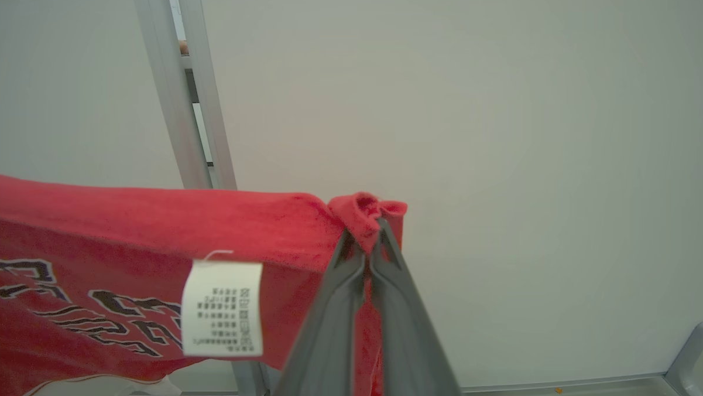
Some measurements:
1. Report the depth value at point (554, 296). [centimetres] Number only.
53.7
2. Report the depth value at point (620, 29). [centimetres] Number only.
38.6
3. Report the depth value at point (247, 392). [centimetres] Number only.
55.6
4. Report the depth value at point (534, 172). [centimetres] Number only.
45.9
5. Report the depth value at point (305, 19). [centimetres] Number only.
39.4
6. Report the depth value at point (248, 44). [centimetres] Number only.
38.5
